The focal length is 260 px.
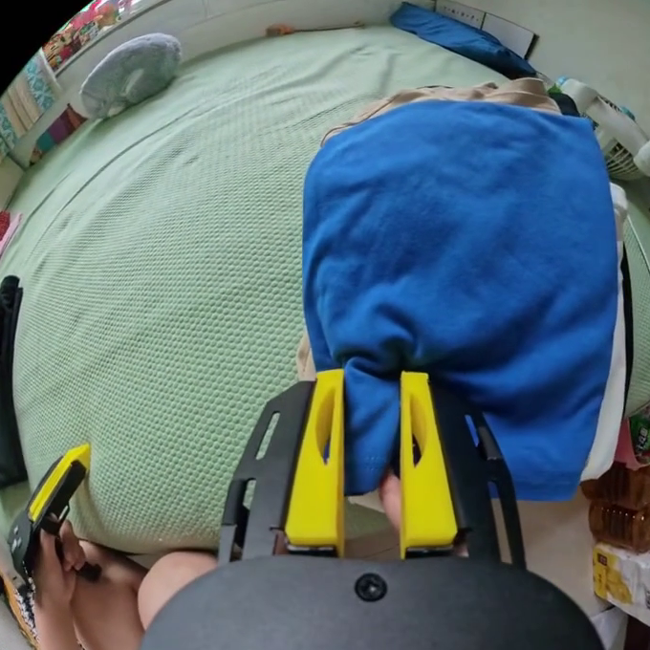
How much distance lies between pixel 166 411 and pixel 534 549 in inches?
43.44

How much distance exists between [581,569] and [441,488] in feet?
4.248

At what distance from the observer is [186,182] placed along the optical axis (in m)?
0.355

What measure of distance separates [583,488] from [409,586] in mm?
1078

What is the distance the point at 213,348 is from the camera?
0.829 feet

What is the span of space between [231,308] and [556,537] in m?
1.162

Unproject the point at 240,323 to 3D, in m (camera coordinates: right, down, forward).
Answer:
(-0.082, -0.003, 0.256)

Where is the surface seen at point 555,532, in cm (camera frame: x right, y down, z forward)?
(77.7, 68.9, 48.4)

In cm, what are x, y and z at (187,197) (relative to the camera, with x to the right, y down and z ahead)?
(-19.5, -18.2, 33.9)

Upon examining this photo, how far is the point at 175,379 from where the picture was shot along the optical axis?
0.822 feet

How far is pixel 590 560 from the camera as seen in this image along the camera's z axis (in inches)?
15.08

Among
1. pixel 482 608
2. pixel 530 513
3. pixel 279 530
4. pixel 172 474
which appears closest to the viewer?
pixel 482 608

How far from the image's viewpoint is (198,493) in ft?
0.694

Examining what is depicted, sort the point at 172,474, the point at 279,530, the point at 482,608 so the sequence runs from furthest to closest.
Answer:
the point at 172,474
the point at 279,530
the point at 482,608

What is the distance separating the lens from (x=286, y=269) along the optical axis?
0.880 feet

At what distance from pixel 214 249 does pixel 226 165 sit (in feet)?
0.509

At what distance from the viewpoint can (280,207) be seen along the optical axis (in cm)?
29.6

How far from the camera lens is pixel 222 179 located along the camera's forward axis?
13.26 inches

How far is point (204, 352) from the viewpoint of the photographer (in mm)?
253

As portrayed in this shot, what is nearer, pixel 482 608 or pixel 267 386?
pixel 482 608

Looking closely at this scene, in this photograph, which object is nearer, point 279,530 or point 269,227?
point 279,530

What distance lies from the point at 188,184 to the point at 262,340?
28.4cm
